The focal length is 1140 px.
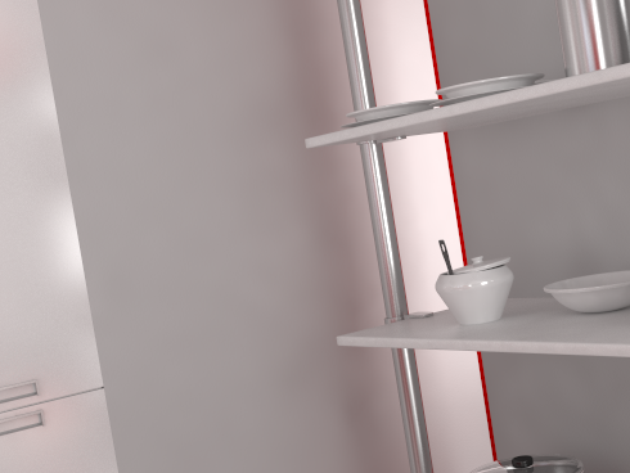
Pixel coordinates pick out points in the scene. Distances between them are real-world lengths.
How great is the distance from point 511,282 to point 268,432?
1049 mm

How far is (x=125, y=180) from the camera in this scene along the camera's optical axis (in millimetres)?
3219

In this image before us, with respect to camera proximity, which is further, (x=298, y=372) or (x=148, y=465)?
(x=298, y=372)

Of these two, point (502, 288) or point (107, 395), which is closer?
point (502, 288)

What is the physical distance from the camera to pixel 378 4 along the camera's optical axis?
371cm

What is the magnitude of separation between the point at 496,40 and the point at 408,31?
28.0 inches

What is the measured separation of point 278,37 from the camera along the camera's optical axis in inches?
138

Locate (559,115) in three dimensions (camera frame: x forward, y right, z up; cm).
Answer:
(293, 64, 32)

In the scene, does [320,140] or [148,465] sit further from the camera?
[148,465]

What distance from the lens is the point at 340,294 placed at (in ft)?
11.7

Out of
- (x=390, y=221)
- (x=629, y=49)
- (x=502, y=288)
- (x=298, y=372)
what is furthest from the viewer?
(x=298, y=372)

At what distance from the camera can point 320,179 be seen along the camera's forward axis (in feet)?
11.7

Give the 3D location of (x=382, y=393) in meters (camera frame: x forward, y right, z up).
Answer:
(3.63, 0.22, -0.50)

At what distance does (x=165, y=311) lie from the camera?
326 centimetres

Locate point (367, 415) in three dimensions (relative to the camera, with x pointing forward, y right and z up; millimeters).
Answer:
(3597, 165, -567)

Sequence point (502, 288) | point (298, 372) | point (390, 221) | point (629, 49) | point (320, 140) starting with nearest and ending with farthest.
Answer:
point (629, 49)
point (502, 288)
point (320, 140)
point (390, 221)
point (298, 372)

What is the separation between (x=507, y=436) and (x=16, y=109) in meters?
1.64

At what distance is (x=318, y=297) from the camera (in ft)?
11.6

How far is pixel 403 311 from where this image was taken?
123 inches

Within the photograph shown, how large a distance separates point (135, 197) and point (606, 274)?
52.1 inches

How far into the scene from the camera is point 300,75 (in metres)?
3.54

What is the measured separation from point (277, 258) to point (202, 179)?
0.33 meters

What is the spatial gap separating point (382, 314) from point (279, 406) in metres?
0.47
